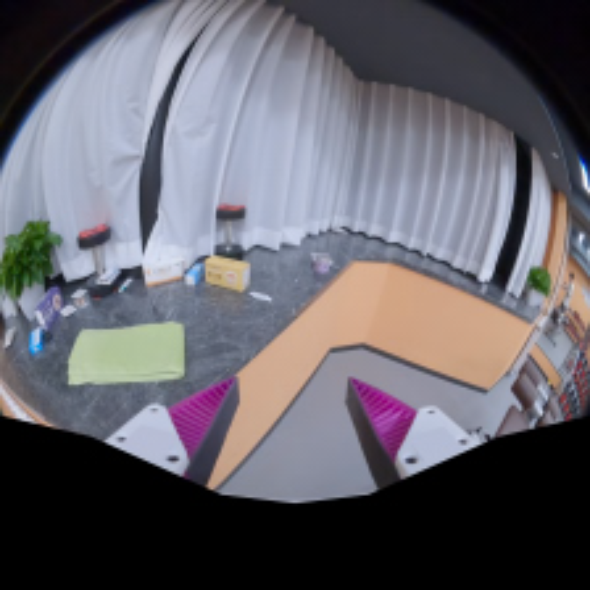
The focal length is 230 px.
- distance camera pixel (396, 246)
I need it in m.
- 1.93m.
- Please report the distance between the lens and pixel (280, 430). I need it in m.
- 1.20m.
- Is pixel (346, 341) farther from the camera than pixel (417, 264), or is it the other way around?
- Pixel (346, 341).
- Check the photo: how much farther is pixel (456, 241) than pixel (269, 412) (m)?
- 0.63m.
